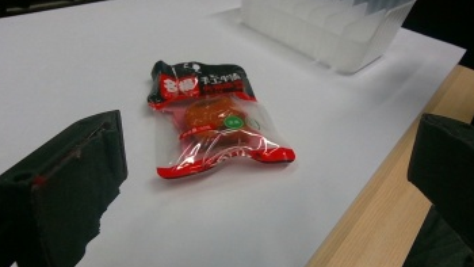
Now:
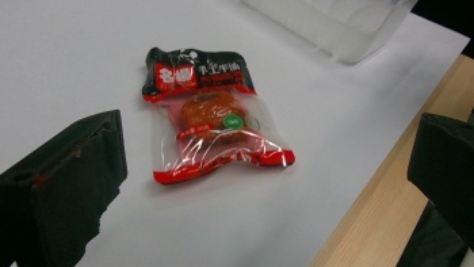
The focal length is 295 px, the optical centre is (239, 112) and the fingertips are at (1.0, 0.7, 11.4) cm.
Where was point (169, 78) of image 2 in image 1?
[173, 88]
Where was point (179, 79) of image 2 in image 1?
[182, 88]
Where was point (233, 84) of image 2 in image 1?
[234, 92]
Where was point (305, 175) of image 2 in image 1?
[307, 172]
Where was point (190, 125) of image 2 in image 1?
[192, 126]
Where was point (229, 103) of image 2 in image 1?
[230, 107]
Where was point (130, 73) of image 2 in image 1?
[137, 86]
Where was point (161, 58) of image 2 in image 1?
[166, 70]
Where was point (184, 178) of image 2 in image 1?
[187, 173]
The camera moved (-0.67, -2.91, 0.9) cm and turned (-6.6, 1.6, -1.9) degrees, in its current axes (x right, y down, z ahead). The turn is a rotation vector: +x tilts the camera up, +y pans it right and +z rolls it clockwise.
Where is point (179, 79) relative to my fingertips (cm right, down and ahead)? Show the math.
Match in image 1: (182, 88)
Lens distortion: small
With the camera's turn undone = (182, 88) rotated by (6.6, -1.6, 1.9) degrees = (174, 51)
Shift in y = 51 − 79 = -28 px
Pixels from centre = 51 − 112 = -61 px
Depth = (focal length × move down − pixels from centre × move ahead) ÷ shift = (295 × (-2.91) − (-61) × 0.9) ÷ (-28) = (-858.45 − (-54.9)) ÷ (-28) = -803.55 ÷ (-28) = 28.7 cm
Right of the camera = (x − centre x) × depth ÷ focal length = (179 − 239) × 28.7 ÷ 295 = -5.8 cm
Down from the camera = (y − centre y) × depth ÷ focal length = (79 − 112) × 28.7 ÷ 295 = -3.2 cm
From the fingertips = (right, down, depth) − fingertips = (-5.8, -3.2, 28.7) − (1.0, 0.7, 11.4) = (-6.8, -3.9, 17.3) cm
Between the fingers? no
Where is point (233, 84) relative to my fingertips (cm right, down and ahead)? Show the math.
Match in image 1: (234, 92)
Lens distortion: small
With the camera's turn undone = (234, 92) rotated by (6.6, -1.6, 1.9) degrees = (227, 57)
Shift in y = 57 − 84 = -27 px
Pixels from centre = 57 − 112 = -55 px
Depth = (focal length × move down − pixels from centre × move ahead) ÷ shift = (295 × (-2.91) − (-55) × 0.9) ÷ (-27) = (-858.45 − (-49.5)) ÷ (-27) = -808.95 ÷ (-27) = 30.0 cm
Right of the camera = (x − centre x) × depth ÷ focal length = (233 − 239) × 30.0 ÷ 295 = -0.6 cm
Down from the camera = (y − centre y) × depth ÷ focal length = (84 − 112) × 30.0 ÷ 295 = -2.8 cm
From the fingertips = (right, down, depth) − fingertips = (-0.6, -2.8, 30.0) − (1.0, 0.7, 11.4) = (-1.6, -3.5, 18.6) cm
Between the fingers? no
